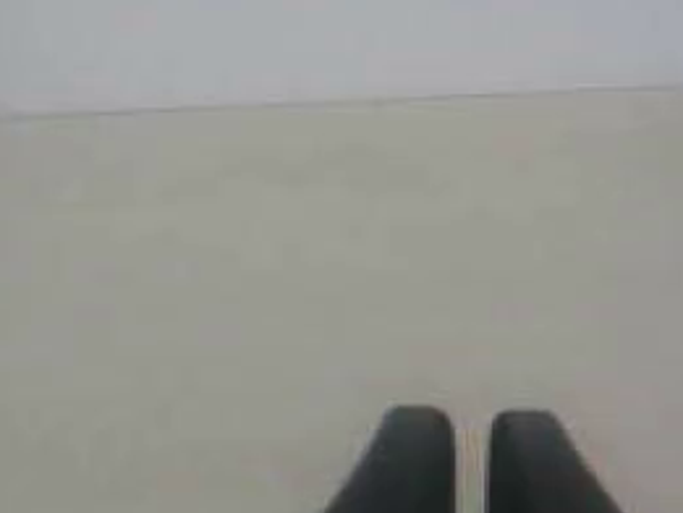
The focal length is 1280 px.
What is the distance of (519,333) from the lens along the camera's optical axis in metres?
0.487

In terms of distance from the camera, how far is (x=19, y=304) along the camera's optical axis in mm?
540

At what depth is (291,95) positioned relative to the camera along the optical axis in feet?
2.140

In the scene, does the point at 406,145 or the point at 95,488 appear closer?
the point at 95,488

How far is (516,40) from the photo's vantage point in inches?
24.97

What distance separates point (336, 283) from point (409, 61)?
0.157 metres

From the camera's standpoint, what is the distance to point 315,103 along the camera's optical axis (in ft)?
2.189

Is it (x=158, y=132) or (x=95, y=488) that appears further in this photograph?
(x=158, y=132)

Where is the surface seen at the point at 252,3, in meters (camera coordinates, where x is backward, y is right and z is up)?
(-0.621, -0.042, 0.121)

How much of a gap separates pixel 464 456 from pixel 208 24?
54.0 centimetres

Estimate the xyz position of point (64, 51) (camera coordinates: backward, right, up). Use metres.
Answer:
(-0.638, -0.132, 0.099)

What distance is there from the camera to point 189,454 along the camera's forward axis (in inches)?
17.65

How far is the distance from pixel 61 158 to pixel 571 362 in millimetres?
303

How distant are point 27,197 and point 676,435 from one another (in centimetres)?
33.3

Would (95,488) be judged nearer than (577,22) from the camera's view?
Yes

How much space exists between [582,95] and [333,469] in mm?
306

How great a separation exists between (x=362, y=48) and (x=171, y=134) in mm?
110

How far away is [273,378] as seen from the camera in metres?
0.481

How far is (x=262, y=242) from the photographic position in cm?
56.4

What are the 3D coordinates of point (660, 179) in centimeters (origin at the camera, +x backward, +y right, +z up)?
(-58.6, 14.8, 3.6)

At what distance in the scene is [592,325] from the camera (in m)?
0.486
